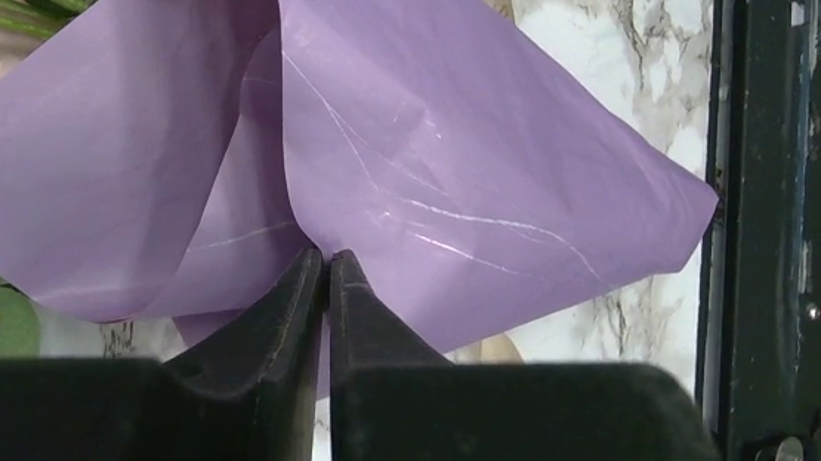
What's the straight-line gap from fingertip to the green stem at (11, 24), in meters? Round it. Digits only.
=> 0.13
